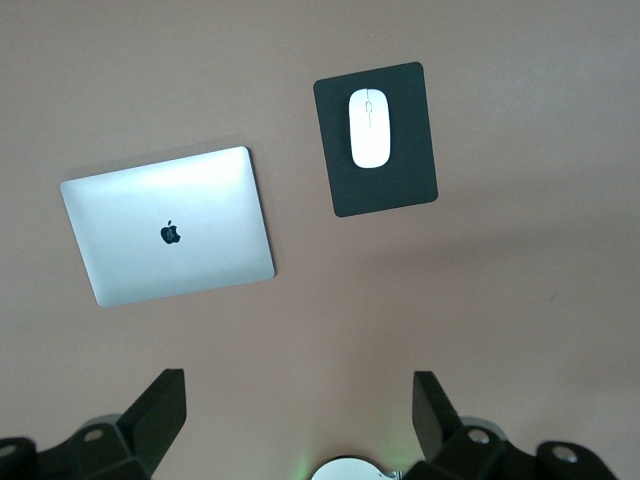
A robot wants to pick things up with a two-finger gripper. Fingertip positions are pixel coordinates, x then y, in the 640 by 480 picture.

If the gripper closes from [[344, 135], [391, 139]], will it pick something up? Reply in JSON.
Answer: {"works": true}

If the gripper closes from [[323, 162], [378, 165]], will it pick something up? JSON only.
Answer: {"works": false, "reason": "finger_hits_object"}

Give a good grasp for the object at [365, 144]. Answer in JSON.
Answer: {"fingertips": [[342, 131], [393, 128]]}

